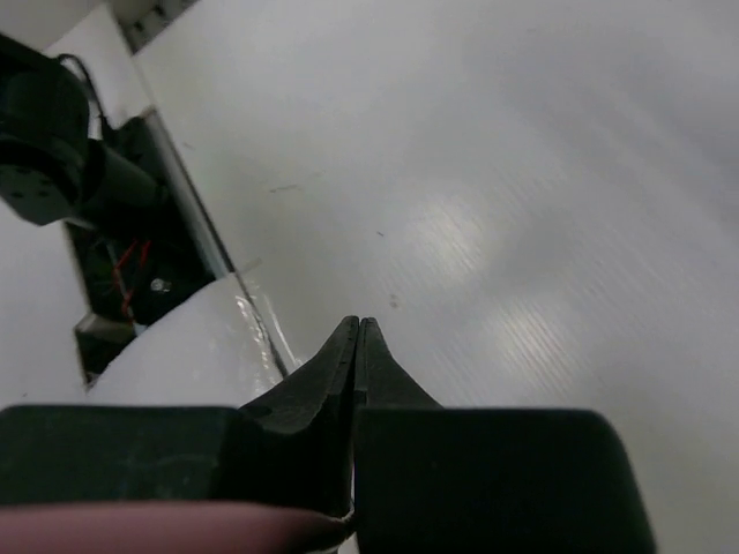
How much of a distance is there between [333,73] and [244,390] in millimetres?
251

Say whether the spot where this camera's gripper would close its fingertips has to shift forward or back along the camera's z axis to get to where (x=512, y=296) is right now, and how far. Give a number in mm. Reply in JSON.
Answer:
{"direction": "forward", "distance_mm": 112}

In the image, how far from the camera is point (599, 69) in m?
0.286

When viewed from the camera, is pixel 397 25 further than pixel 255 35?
No

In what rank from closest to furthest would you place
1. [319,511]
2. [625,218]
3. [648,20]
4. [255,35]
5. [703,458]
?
1. [319,511]
2. [703,458]
3. [625,218]
4. [648,20]
5. [255,35]

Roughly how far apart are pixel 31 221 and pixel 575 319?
1.120 ft

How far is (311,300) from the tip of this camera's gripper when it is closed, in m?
0.160

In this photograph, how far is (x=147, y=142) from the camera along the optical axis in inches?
15.68

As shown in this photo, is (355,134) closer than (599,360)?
No

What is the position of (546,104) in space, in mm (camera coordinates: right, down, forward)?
(108, -110, 291)

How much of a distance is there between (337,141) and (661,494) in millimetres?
290

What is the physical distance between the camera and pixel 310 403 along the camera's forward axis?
8.1 centimetres

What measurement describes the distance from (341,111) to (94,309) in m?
0.254

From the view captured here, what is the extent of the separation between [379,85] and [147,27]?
1.086ft

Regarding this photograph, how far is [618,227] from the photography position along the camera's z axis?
0.253 m

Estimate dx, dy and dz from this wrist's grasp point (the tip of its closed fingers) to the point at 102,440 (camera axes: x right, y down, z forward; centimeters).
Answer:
(-1.4, -0.7, -11.7)

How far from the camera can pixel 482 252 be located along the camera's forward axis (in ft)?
0.904

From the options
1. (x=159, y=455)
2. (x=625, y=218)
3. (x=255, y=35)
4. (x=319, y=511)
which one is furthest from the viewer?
(x=255, y=35)

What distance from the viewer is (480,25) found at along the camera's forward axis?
328 millimetres

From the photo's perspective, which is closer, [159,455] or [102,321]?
[159,455]

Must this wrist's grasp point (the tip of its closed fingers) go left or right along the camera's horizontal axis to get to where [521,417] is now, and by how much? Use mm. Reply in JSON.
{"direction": "right", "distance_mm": 16}

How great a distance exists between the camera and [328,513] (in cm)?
6.5

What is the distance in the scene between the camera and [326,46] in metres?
0.373

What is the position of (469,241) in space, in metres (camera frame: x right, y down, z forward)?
(0.055, -0.020, 0.280)

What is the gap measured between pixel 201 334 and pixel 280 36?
0.873ft

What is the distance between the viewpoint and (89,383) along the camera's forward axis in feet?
1.124

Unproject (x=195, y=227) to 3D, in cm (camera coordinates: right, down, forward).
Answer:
(-14.6, -3.6, 35.8)
